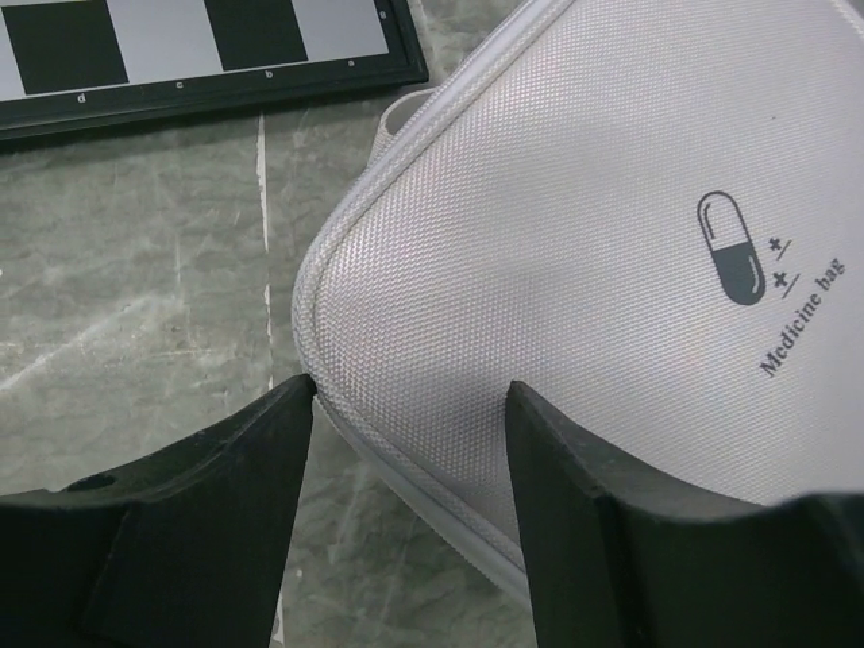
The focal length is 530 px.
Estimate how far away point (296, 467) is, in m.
0.130
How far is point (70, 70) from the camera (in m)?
0.199
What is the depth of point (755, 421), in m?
0.198
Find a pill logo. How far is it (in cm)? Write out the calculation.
Location: (724, 228)
Opposite edges: (711, 192), (751, 304)
Size in pixels = √((751 − 711)² + (304 − 192)²) = 119 px
True size ≈ 4.6 cm
Depth = focal length × true size ÷ size in pixels = 530 × 4.6 ÷ 119 = 20.5 cm
